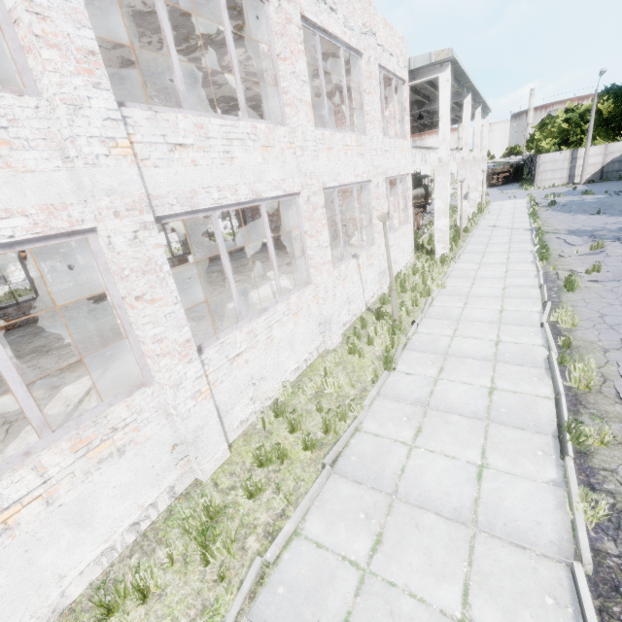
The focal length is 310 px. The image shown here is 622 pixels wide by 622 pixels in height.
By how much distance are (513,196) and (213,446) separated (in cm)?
3828

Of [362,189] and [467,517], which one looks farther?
[362,189]

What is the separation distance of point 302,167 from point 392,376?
5046mm

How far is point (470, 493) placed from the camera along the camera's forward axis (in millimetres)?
4223

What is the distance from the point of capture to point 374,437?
5.38 metres

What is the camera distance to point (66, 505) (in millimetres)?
3621

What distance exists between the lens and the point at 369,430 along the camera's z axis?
557cm

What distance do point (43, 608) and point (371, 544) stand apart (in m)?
3.80

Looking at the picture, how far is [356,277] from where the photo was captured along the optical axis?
9961 mm

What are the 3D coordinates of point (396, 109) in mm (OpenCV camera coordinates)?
(3647, -8648, 13336)

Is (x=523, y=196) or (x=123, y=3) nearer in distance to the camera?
(x=123, y=3)

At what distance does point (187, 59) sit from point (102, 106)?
274 inches

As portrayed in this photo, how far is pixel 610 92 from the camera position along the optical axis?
32.1 meters

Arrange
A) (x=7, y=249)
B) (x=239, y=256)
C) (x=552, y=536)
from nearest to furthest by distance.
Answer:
(x=7, y=249) → (x=552, y=536) → (x=239, y=256)

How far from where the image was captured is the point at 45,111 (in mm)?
3209

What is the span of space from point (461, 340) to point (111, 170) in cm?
786

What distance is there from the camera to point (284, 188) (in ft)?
21.6

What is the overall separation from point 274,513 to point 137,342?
307 cm

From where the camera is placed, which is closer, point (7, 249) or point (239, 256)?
point (7, 249)

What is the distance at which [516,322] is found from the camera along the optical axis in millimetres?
8352

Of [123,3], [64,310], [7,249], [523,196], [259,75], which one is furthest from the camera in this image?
[523,196]

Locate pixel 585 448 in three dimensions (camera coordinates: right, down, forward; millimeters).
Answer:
(3983, 1995, 4512)

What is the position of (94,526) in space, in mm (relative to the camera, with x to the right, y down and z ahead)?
(-2708, 2696, 3895)
